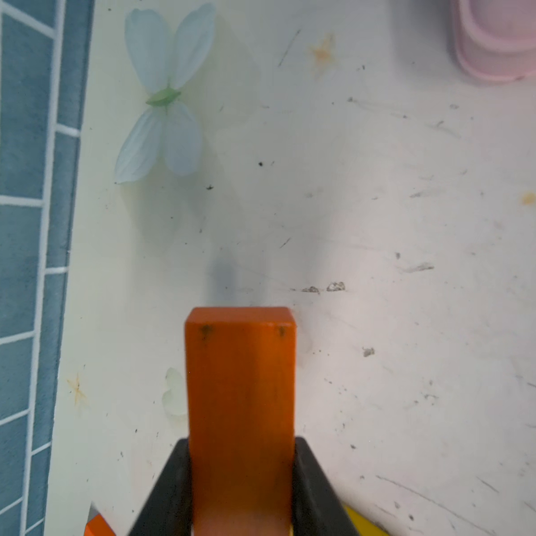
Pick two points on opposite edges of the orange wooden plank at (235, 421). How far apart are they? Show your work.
Real span ≈ 2.7 cm
Opposite edges: (189, 421), (293, 421)
Apparent span = 293 - 189 = 104 px
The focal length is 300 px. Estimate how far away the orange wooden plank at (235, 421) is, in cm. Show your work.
Distance from the camera = focal length × real span / apparent span = 300 × 2.7 / 104 = 7.8 cm
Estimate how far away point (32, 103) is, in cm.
23.7
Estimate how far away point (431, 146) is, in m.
0.120
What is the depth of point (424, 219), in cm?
12.4
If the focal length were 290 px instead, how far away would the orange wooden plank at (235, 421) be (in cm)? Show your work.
Distance from the camera = focal length × real span / apparent span = 290 × 2.7 / 104 = 7.5 cm
